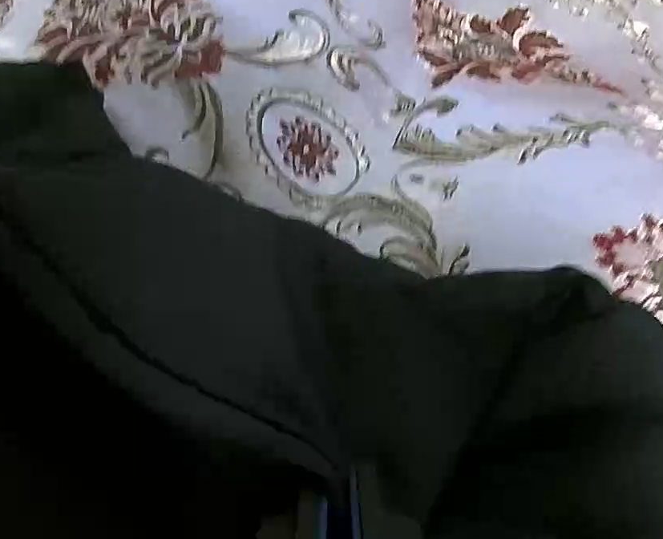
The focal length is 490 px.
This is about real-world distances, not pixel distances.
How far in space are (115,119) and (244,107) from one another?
74 mm

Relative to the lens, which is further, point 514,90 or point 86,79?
point 514,90

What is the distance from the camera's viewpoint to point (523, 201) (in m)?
0.21

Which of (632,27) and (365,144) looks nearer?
(365,144)

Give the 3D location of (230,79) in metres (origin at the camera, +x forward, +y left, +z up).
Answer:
(0.262, 0.056, 0.110)

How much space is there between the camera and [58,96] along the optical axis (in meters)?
0.22

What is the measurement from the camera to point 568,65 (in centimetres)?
33.0

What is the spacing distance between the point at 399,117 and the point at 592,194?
0.12m

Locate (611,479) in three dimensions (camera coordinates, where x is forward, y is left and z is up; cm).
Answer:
(11.0, -7.7, -5.4)

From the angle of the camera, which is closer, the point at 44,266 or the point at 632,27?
the point at 44,266

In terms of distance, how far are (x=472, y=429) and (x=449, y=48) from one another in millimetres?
287

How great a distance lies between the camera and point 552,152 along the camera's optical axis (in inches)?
8.97

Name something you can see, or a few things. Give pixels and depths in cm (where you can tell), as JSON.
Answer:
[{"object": "garment", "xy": [86, 372]}, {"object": "bedspread", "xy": [487, 147], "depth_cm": 25.0}]

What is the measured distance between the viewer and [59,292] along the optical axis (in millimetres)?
108

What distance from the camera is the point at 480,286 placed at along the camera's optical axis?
0.15m

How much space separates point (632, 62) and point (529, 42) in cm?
9.5

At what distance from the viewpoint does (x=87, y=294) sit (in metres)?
0.11

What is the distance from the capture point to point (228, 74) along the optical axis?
0.26 metres
